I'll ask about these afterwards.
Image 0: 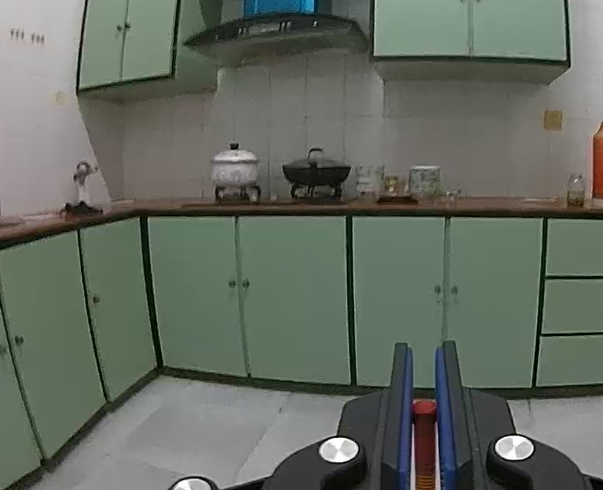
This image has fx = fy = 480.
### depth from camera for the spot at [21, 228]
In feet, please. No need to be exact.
5 ft.

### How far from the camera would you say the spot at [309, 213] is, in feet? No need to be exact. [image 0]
6 ft.

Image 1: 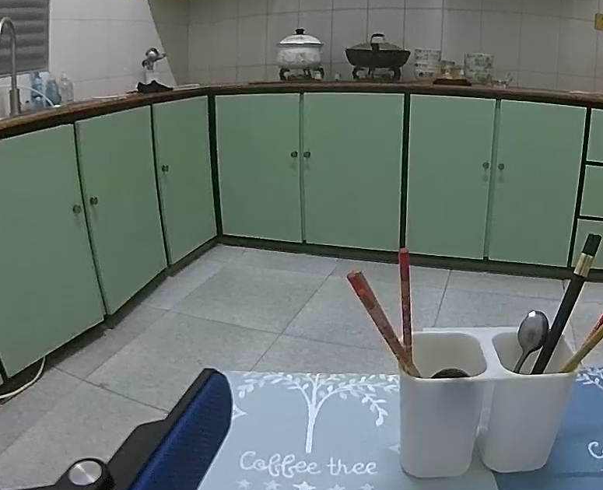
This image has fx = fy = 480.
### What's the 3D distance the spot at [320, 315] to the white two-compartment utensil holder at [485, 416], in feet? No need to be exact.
4 ft.

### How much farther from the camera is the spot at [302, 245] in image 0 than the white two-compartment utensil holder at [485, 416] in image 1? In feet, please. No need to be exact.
5 ft.

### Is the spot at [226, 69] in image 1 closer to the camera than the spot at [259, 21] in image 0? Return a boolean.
False

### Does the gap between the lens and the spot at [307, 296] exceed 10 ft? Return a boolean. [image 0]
False

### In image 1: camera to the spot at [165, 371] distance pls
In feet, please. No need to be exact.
5 ft.

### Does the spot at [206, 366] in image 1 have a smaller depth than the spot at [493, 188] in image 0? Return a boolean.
True

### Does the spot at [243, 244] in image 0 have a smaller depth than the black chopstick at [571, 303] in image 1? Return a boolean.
False

